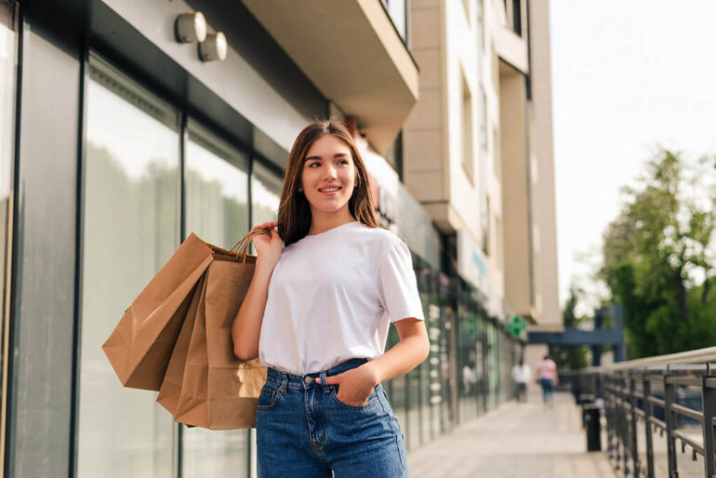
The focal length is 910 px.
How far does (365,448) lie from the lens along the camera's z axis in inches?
95.5

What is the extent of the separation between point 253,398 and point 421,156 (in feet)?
45.7

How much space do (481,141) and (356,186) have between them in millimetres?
21748

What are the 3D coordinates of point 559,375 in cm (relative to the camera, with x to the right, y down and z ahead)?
(1576, 1067, 7094)

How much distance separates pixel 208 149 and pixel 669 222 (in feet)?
160

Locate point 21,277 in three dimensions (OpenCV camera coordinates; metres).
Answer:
(-1.49, 0.17, 4.02)

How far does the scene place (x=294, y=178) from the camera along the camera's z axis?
2.76m

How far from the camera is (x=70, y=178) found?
4.53m

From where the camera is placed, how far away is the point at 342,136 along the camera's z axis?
9.00 ft

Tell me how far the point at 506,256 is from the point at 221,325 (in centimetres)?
3850

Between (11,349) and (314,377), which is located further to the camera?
(11,349)

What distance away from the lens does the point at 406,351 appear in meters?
2.47

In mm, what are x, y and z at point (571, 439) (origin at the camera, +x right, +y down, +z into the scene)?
(3975, 3732, 16875)

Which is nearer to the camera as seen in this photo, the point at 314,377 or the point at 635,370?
the point at 314,377

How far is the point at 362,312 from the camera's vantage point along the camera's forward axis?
100 inches

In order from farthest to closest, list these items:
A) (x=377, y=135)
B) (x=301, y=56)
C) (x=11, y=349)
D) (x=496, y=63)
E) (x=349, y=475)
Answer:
(x=496, y=63), (x=377, y=135), (x=301, y=56), (x=11, y=349), (x=349, y=475)

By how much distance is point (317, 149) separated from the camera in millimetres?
2727

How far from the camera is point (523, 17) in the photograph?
4381cm

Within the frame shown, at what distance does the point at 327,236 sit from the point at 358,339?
34 centimetres

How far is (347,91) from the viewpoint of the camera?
8.98 meters

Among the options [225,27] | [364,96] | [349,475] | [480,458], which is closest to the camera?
[349,475]

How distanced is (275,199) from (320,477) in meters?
5.96
